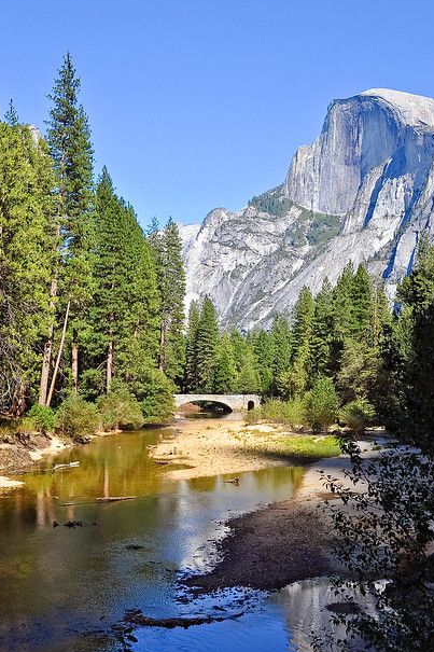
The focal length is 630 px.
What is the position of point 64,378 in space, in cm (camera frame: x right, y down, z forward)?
(-1115, 385, 4591)

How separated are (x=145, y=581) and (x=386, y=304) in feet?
189

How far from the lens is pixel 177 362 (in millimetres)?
71204

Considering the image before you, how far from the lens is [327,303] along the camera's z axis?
68470 mm

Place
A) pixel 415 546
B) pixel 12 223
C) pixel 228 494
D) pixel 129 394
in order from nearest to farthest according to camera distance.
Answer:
1. pixel 415 546
2. pixel 228 494
3. pixel 12 223
4. pixel 129 394

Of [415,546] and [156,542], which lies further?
[156,542]

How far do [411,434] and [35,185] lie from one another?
3302 centimetres

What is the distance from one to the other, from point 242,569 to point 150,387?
37854mm

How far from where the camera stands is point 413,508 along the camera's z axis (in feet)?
16.1

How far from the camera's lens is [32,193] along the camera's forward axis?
34900mm

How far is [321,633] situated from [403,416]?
286 inches

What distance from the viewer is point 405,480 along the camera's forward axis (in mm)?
5427

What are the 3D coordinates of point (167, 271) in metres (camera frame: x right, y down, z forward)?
(-5.55, -6.15, 70.68)

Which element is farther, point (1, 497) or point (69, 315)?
point (69, 315)

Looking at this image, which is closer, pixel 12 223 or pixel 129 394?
pixel 12 223

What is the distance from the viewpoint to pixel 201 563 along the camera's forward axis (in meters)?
15.2

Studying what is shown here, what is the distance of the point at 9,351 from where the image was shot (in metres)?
30.5

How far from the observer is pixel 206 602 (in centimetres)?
1259

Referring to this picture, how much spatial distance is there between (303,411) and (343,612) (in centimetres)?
3499

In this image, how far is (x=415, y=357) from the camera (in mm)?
5491

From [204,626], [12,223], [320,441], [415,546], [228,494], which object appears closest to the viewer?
[415,546]

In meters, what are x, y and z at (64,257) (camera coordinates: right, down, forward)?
(-9.69, -4.36, 39.92)

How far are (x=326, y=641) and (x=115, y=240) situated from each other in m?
41.4
